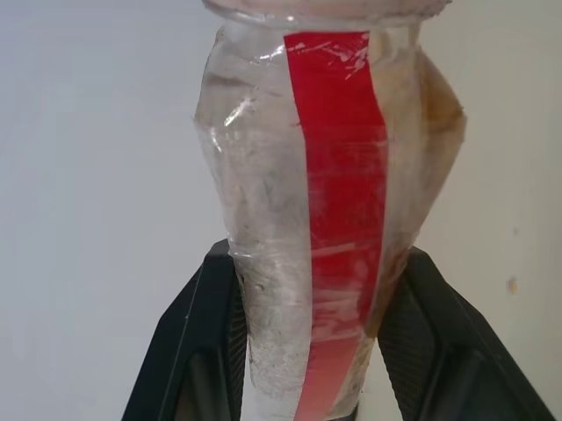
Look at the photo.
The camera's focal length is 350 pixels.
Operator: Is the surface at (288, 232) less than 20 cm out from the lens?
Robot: Yes
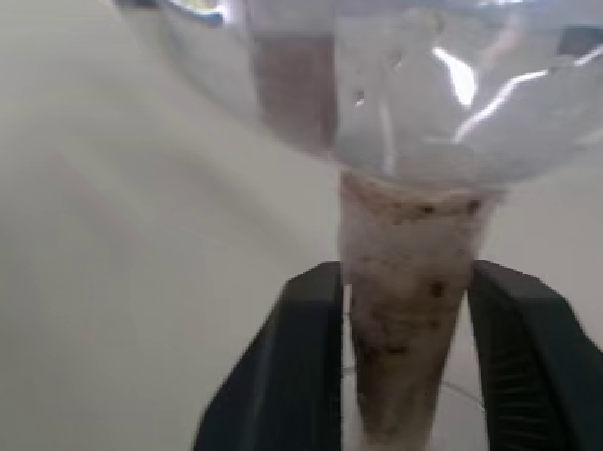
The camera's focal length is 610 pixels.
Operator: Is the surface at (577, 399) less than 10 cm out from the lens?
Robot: Yes
